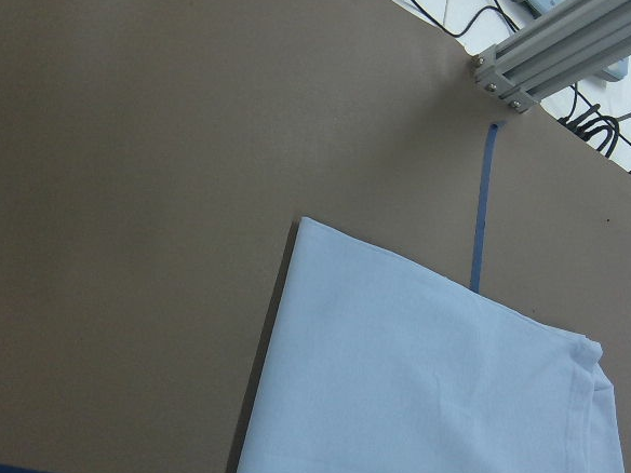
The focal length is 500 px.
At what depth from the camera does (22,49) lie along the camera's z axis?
26.9 cm

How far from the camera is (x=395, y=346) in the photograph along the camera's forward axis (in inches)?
13.85

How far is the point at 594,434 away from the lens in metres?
0.440

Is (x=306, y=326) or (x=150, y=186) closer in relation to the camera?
(x=150, y=186)

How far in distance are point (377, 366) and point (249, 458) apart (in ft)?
0.342

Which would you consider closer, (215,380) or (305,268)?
(215,380)

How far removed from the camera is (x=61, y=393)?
24.4 cm

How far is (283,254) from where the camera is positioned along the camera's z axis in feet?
1.060

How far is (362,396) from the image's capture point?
0.329m

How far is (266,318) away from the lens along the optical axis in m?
0.307

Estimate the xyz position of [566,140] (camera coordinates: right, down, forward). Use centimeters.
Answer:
(26.7, -10.2, 52.7)

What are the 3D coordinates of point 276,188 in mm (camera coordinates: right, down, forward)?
(-26, -32, 331)

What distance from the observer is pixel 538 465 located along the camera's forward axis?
1.303 ft

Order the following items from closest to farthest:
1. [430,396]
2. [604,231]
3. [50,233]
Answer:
[50,233] < [430,396] < [604,231]

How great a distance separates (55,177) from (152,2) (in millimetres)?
131

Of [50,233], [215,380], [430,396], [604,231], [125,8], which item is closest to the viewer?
[50,233]

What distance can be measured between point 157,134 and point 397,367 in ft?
0.718

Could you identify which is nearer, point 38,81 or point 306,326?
point 38,81

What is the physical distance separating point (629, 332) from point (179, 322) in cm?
46.1

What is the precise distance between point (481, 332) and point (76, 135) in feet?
1.042

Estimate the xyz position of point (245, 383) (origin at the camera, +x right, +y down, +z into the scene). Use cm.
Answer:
(-4.0, 8.5, 29.1)

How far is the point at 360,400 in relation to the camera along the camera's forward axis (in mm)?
327

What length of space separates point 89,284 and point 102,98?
10.6cm
